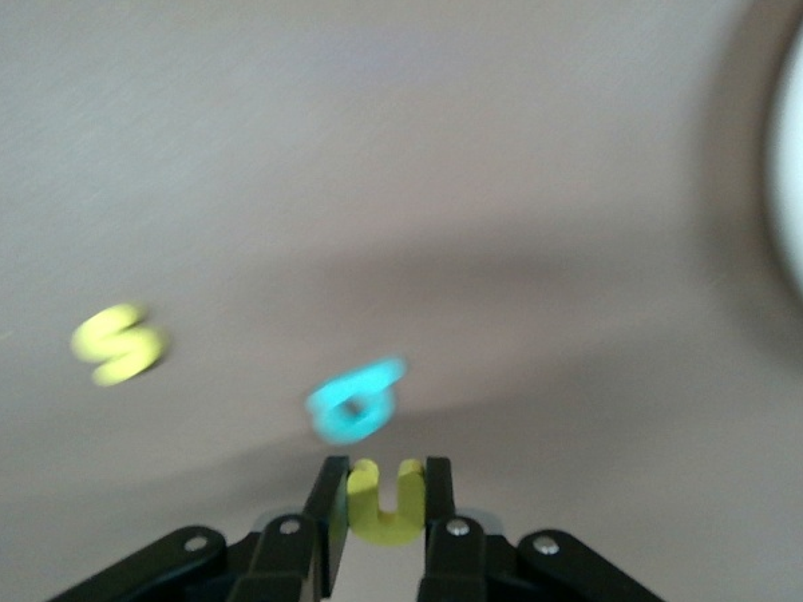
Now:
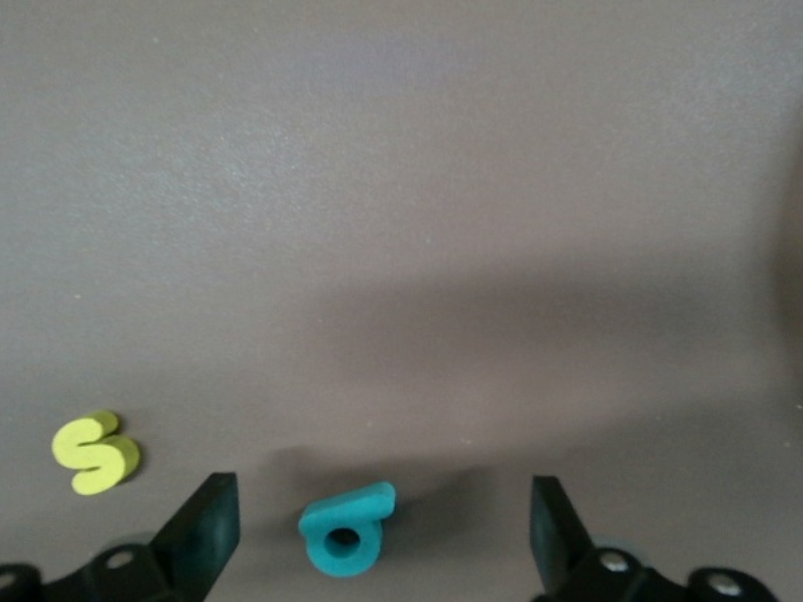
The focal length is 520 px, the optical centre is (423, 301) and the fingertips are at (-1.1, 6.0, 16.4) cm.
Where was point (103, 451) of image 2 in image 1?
[130, 341]
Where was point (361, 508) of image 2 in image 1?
[371, 377]
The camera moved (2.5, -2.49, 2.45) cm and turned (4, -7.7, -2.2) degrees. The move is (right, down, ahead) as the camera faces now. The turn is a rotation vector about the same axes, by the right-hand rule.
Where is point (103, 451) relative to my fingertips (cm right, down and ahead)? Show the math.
Match in image 1: (130, 341)
Lens distortion: small
Corrected for the turn = (130, 341) rotated by (-4, 7.7, 2.2) degrees = (213, 365)
Shift in x = 213 − 103 = 110 px
Pixels from centre = 213 − 423 = -210 px
Depth = (focal length × move right − pixels from centre × move ahead) ÷ shift = (520 × 2.5 − (-210) × 2.45) ÷ 110 = (1300 − (-514.5)) ÷ 110 = 1814.5 ÷ 110 = 16.5 cm
Right of the camera ≈ -10.3 cm
Down from the camera ≈ 4.8 cm
Offset = (right, down, depth) − fingertips = (-10.3, 4.8, 16.5) − (-1.1, 6.0, 16.4) = (-9.2, -1.2, 0.1) cm
Between the fingers? no
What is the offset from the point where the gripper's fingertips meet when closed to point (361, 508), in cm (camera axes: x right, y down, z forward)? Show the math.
Match in image 1: (371, 377)
Lens distortion: small
Corrected for the turn = (371, 377) rotated by (-4, 7.7, 2.2) degrees = (437, 413)
Shift in y = 413 − 508 = -95 px
Pixels from centre = 413 − 301 = 112 px
Depth = (focal length × move down − pixels from centre × move ahead) ÷ shift = (520 × (-2.49) − 112 × 2.45) ÷ (-95) = (-1294.8 − 274.4) ÷ (-95) = -1569.2 ÷ (-95) = 16.5 cm
Right of the camera = (x − centre x) × depth ÷ focal length = (361 − 423) × 16.5 ÷ 520 = -2.0 cm
Down from the camera = (y − centre y) × depth ÷ focal length = (508 − 301) × 16.5 ÷ 520 = 6.6 cm
Offset = (right, down, depth) − fingertips = (-2.0, 6.6, 16.5) − (-1.1, 6.0, 16.4) = (-0.9, 0.6, 0.1) cm
Between the fingers? yes
